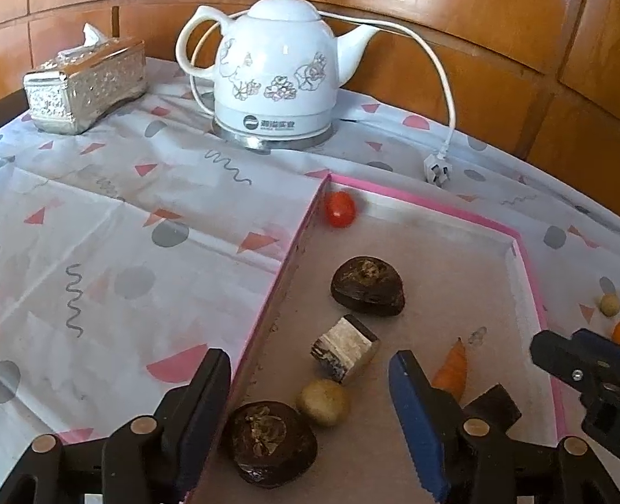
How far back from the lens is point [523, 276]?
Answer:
254 mm
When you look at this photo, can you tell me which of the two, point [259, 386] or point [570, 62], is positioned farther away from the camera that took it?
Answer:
point [570, 62]
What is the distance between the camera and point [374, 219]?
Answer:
307 mm
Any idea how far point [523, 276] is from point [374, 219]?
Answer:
139 mm
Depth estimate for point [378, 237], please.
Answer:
289 mm
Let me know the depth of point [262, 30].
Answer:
314 mm
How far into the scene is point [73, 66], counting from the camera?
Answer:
335 mm
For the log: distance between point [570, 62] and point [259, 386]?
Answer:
531 mm
